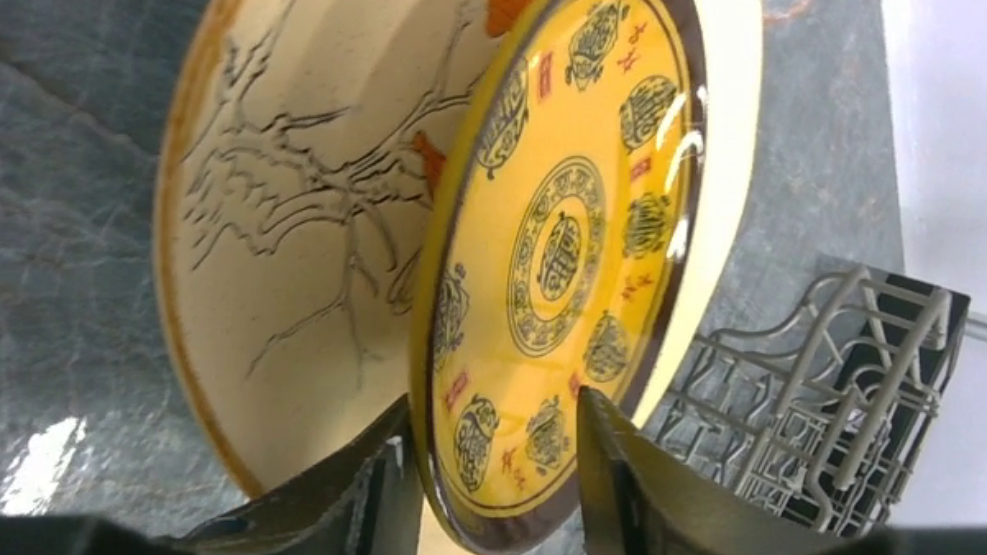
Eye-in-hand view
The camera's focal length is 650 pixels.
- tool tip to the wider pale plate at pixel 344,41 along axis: 29 millimeters
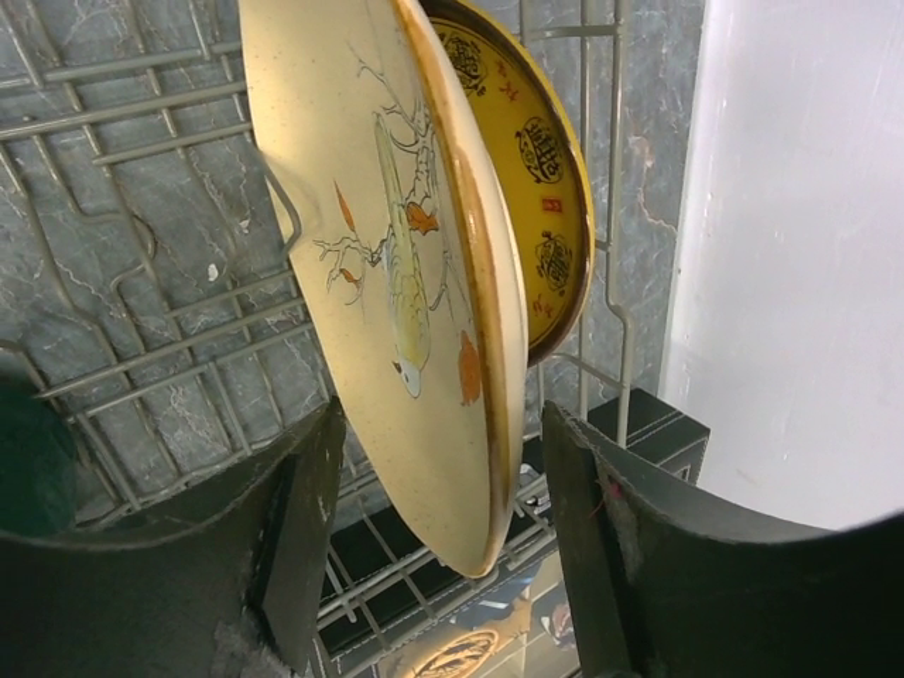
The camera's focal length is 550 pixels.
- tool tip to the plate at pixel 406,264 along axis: 50 millimeters
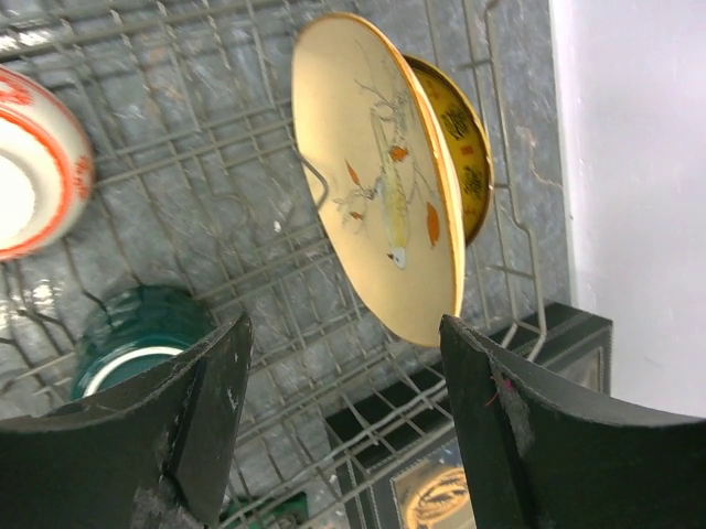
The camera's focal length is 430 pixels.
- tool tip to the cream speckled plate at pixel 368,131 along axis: 148 millimeters
